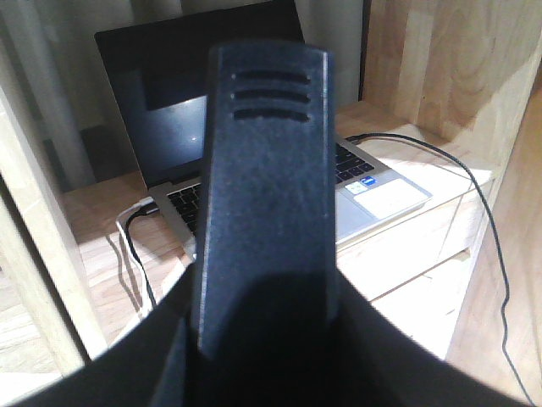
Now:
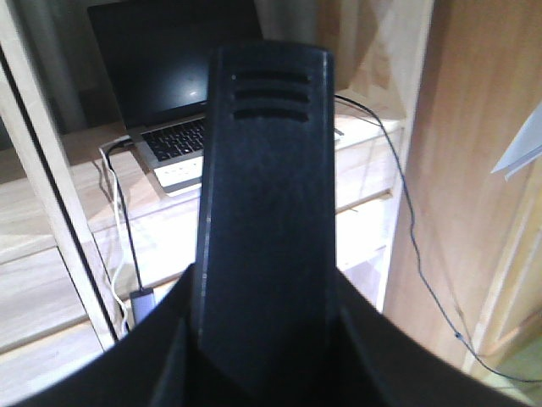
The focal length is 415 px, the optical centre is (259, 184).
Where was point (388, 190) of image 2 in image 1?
[465, 249]
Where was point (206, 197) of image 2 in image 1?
moved
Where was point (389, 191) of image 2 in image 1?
[466, 250]
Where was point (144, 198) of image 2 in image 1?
hidden
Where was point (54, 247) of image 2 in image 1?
hidden
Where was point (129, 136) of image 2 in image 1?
[151, 199]
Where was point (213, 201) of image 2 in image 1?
moved
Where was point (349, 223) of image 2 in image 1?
[422, 293]
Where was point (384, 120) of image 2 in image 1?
[474, 171]
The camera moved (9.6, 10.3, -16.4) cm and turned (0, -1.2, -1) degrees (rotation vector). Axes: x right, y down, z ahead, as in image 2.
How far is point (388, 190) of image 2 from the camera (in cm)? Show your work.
In image 1: (465, 249)
Lens distortion: small
Corrected for the turn = (465, 249) rotated by (0, 1.2, 1) degrees = (475, 253)
Disparity in x = 475 - 388 = 87 px
Pixels from centre = 475 - 259 = 216 px
Depth = (focal length × move right - pixels from centre × move ahead) / disparity = (415 × 9.6 - 216 × (-16.4)) / 87 = (3984 - (-3542.4)) / 87 = 7526.4 / 87 = 86.5 cm
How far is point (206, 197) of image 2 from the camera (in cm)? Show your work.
In image 1: it moved, so can't triangulate
Estimated depth ≈ 9.5 cm
